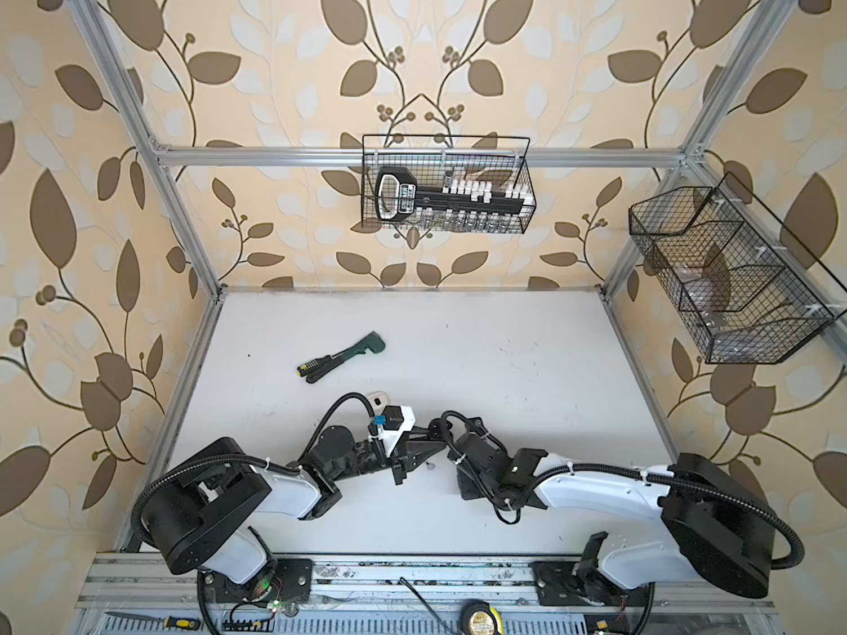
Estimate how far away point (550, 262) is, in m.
1.192
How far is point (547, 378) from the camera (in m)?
1.034
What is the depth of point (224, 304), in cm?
120.1
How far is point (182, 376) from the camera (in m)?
1.100
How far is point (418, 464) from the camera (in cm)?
73.2
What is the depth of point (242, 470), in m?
0.512
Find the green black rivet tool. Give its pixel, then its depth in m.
(373, 344), 1.086 m
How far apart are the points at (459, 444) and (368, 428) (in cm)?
17.0
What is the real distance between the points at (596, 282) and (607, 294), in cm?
4.9
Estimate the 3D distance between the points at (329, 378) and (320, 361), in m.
0.051
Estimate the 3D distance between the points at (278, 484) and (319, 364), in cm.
51.9
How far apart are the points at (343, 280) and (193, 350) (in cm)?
46.4
